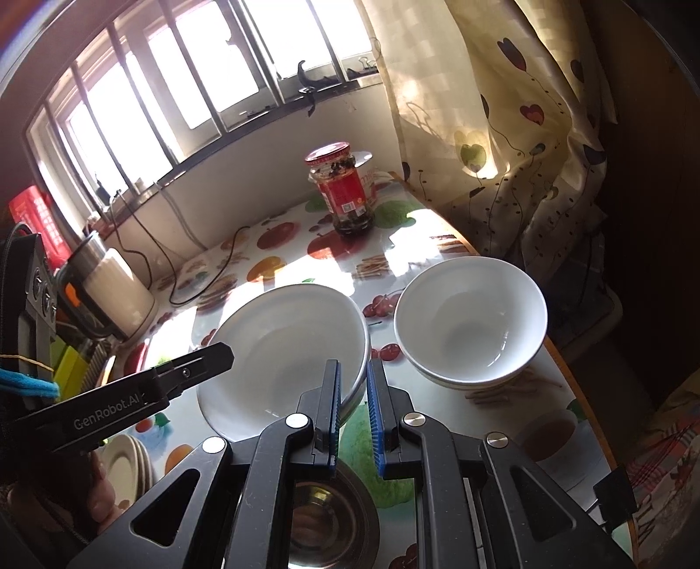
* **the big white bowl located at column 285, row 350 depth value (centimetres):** 17.0
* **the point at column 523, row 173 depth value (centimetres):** 35.6
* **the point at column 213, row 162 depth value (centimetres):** 47.8
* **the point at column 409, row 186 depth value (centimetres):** 47.1
